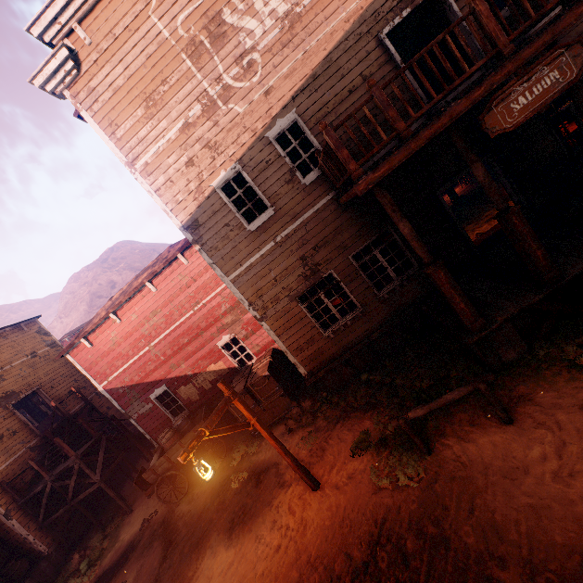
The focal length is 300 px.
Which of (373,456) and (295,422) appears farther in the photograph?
(295,422)

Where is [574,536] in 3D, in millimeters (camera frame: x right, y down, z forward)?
(3356, 2906, 3521)

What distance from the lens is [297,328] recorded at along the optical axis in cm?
910

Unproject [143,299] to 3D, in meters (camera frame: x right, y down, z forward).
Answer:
(-6.09, 0.35, 12.19)

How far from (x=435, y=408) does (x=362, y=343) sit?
12.2ft

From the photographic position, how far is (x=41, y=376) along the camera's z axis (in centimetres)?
1715

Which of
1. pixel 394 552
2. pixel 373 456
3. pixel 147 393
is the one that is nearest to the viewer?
pixel 394 552

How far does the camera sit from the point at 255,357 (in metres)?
12.5

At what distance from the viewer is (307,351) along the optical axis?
926 centimetres

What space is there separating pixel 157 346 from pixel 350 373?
8233 millimetres

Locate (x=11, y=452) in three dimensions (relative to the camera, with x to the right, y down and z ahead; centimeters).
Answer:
(-1310, 755, 1391)

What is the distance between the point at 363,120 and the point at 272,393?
8.98 m

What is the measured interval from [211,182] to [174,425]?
366 inches

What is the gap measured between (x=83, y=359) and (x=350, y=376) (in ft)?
37.5

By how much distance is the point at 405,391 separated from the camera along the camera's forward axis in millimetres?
7503

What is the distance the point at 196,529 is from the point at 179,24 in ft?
45.3

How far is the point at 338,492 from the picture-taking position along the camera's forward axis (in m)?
6.36

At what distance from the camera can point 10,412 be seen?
14.9m

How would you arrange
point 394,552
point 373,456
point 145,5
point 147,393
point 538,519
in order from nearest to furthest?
point 538,519 < point 394,552 < point 373,456 < point 145,5 < point 147,393

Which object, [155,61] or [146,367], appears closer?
[155,61]

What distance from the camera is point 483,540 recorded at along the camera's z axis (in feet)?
13.3

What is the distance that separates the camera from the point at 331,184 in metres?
8.17

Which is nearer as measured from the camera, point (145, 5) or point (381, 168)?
point (381, 168)
